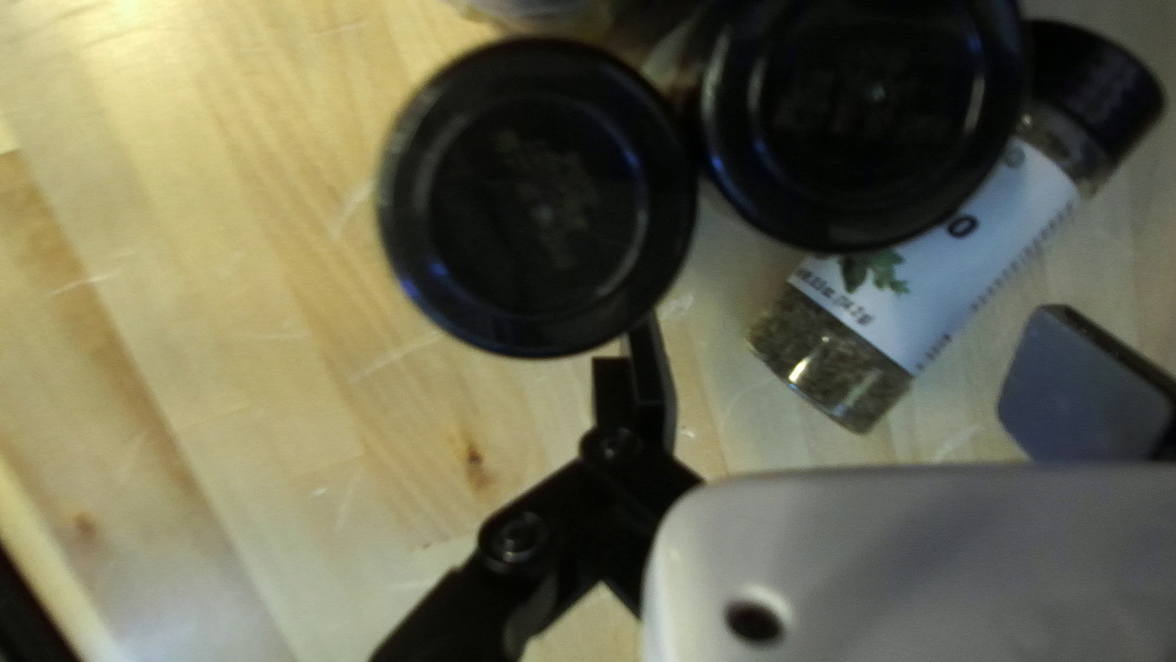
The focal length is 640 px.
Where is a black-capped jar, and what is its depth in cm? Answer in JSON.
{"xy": [540, 197], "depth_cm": 8.7}
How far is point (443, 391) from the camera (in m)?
0.212
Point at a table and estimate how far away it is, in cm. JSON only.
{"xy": [282, 404], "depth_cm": 21.2}
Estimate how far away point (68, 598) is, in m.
0.229
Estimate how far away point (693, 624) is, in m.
0.073
